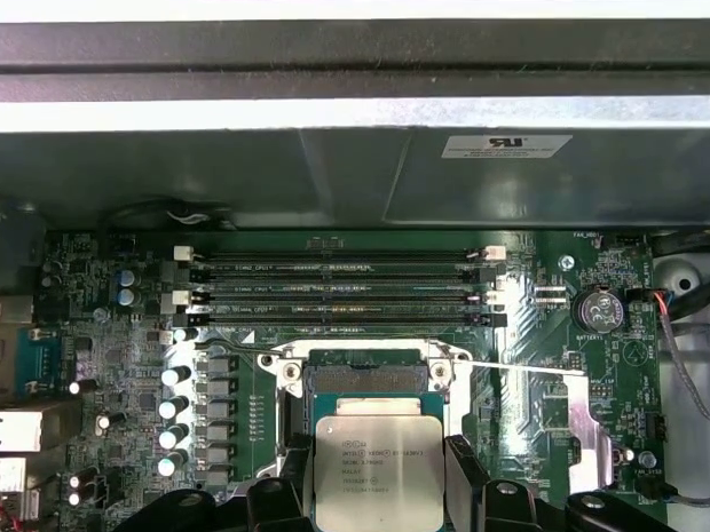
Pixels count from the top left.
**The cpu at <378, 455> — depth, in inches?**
5.7 inches

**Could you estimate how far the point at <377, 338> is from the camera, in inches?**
8.5 inches

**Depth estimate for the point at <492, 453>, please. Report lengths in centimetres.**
21.3 centimetres

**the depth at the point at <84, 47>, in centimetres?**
7.5 centimetres

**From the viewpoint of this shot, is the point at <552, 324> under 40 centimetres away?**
yes

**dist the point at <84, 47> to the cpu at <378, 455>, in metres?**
0.132 metres

